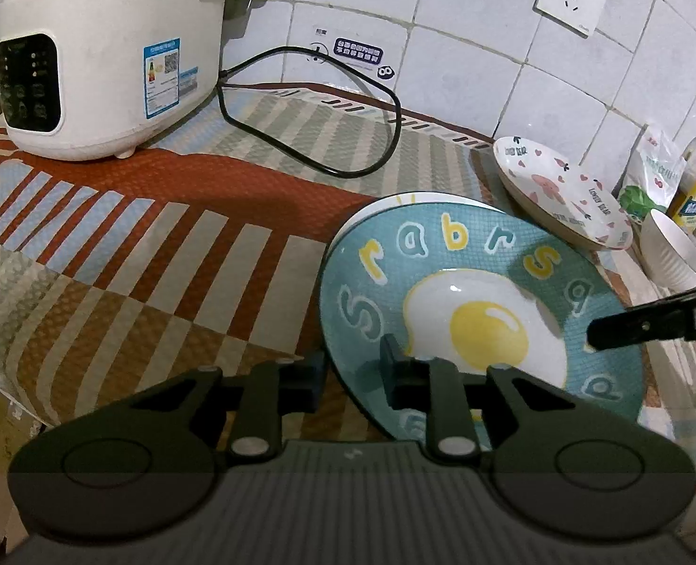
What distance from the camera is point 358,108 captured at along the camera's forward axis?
40.4cm

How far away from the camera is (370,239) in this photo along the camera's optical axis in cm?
21.1

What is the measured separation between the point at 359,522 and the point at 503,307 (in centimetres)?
20.0

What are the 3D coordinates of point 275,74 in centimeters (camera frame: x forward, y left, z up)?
(41.5, 9.9, 28.3)

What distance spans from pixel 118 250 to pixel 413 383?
0.214 metres

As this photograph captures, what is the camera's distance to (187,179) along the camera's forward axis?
0.265 m

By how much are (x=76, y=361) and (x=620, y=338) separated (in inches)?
11.84

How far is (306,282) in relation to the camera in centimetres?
22.8

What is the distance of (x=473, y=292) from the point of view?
22.2 cm

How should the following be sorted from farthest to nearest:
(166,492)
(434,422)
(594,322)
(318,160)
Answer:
(318,160) → (594,322) → (434,422) → (166,492)

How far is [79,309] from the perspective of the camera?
173mm

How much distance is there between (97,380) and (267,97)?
36.7cm

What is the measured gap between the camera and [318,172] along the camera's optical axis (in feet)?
1.000

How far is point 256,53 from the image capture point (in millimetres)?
394

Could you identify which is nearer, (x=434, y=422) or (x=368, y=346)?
(x=434, y=422)

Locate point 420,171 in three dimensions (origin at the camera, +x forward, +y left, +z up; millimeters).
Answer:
(341, -73, 112)

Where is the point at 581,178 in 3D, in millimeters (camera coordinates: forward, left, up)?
(388, -319, 138)

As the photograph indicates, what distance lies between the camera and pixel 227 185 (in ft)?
0.883

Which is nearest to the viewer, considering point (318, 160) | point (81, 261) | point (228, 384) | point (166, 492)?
point (166, 492)

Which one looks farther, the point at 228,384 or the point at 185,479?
the point at 228,384

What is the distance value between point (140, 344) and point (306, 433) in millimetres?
104

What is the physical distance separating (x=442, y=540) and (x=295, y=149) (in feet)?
1.079

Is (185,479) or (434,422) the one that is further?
(434,422)
